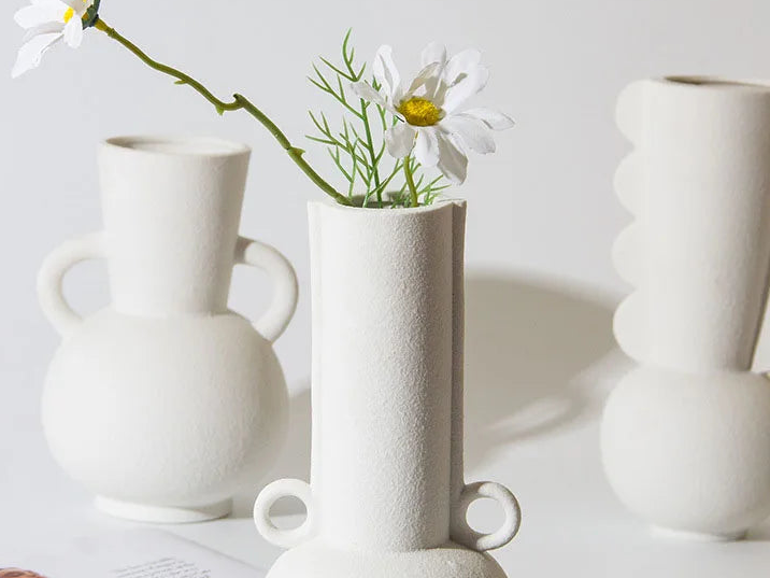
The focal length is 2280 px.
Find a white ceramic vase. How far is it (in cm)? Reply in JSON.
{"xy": [387, 496], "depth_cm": 87.5}
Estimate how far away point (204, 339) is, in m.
1.159
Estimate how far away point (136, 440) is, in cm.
114.9
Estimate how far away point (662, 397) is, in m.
1.145
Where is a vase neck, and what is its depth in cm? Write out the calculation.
Pixel: (384, 375)
Edge pixels: (384, 213), (384, 549)
Span in the image = 549 - 213 = 336 px
Real span ≈ 12.8 cm
Depth = focal length × real span / span in the image = 2280 × 12.8 / 336 = 86.9 cm
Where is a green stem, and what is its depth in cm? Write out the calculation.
Pixel: (228, 108)
Edge pixels: (97, 19), (351, 200)
Span in the image = √((351 - 97)² + (200 - 19)²) = 312 px
Real span ≈ 11.5 cm
Depth = focal length × real span / span in the image = 2280 × 11.5 / 312 = 84.0 cm
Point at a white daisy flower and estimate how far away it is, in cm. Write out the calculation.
Pixel: (436, 108)
Edge pixels: (375, 56), (487, 153)
Span in the image = √((487 - 375)² + (153 - 56)²) = 148 px
Real span ≈ 5.5 cm
Depth = focal length × real span / span in the image = 2280 × 5.5 / 148 = 84.7 cm
